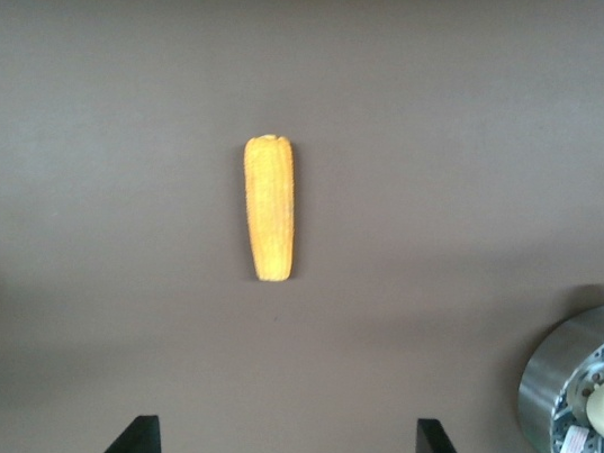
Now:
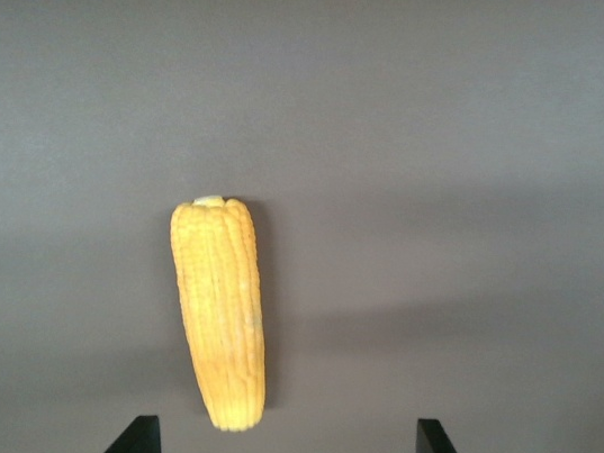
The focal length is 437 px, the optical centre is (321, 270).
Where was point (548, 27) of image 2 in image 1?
[466, 51]
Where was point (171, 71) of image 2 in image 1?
[248, 64]
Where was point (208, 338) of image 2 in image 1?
[264, 216]
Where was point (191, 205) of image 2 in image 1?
[259, 137]
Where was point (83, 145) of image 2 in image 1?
[193, 104]
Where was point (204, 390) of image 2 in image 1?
[257, 253]
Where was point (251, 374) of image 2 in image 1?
[286, 243]
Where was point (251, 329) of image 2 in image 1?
[288, 214]
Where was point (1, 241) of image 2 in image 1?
[136, 160]
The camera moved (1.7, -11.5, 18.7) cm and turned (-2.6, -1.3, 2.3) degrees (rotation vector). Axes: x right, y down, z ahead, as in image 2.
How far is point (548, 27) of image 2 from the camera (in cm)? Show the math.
Match in image 1: (466, 51)
Lens distortion: small
Without the rotation = (466, 51) rotated by (2.6, 1.3, -2.3) degrees = (471, 18)
Shift in x = 471 - 548 = -77 px
Pixels from centre = 471 - 321 = 150 px
Depth = (focal length * move right - pixels from centre * move ahead) / shift = (437 * 1.7 - 150 * 18.7) / (-77) = (742.9 - 2805) / (-77) = -2062.1 / (-77) = 26.8 cm
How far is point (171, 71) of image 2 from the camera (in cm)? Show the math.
Match in image 1: (248, 64)
Lens distortion: small
Without the rotation = (248, 64) rotated by (2.6, 1.3, -2.3) degrees = (248, 43)
Shift in x = 248 - 171 = 77 px
Pixels from centre = 248 - 321 = -73 px
Depth = (focal length * move right - pixels from centre * move ahead) / shift = (437 * 1.7 - (-73) * 18.7) / 77 = (742.9 - (-1365.1)) / 77 = 2108 / 77 = 27.4 cm
